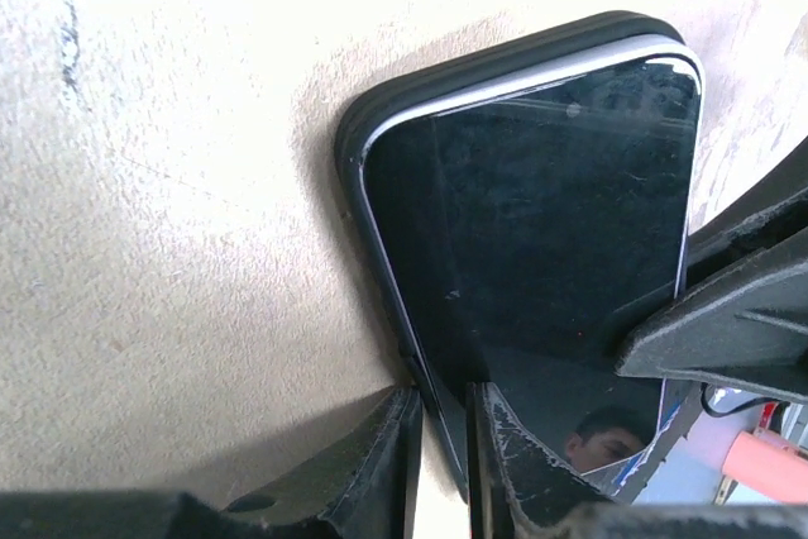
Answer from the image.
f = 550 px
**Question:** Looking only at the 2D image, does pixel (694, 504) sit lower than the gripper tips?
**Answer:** yes

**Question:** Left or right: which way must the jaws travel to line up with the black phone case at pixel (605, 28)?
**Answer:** right

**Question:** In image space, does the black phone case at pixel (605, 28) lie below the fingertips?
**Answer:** no

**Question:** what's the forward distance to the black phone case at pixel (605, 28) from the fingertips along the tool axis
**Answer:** 3 cm

